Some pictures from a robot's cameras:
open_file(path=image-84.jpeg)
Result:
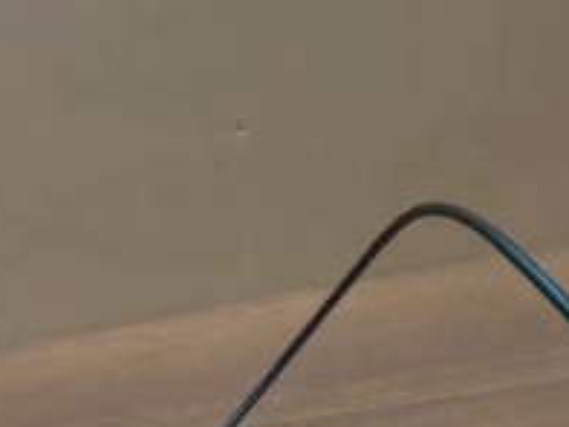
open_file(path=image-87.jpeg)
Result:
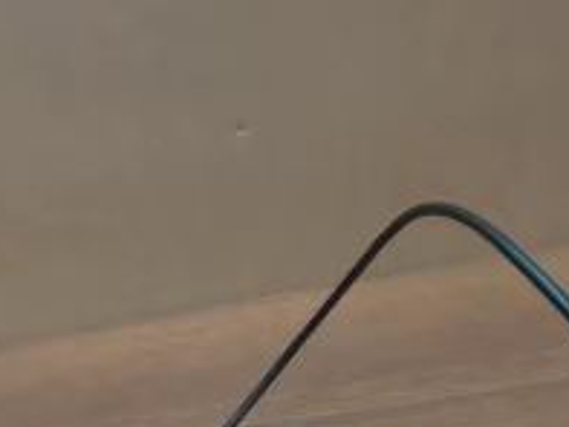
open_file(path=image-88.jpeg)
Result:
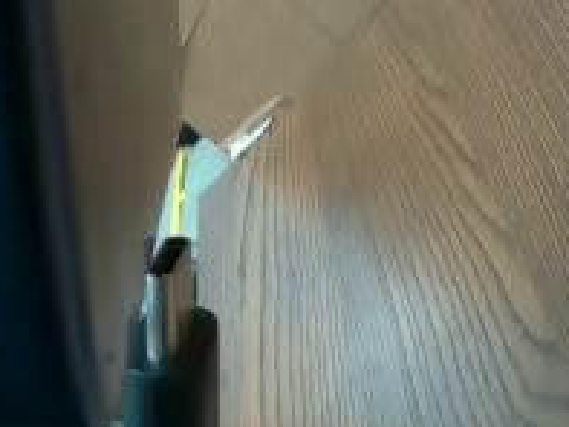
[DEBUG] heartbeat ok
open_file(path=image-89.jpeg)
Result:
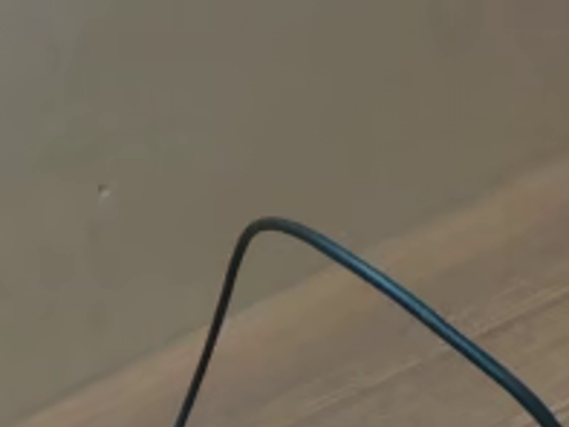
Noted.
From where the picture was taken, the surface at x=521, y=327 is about 47.8 cm away.
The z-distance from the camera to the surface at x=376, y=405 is 46.6 cm.
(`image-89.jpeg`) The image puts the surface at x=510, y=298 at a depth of 51.1 cm.
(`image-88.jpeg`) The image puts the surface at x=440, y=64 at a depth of 70.7 cm.
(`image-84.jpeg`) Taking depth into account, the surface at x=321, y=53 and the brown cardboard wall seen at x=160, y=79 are 10.0 cm apart.
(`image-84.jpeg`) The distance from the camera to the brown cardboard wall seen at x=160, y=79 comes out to 58.8 cm.
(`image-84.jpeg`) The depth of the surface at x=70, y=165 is 60.1 cm.
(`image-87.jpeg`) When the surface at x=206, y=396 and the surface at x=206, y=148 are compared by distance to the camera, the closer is the surface at x=206, y=396.
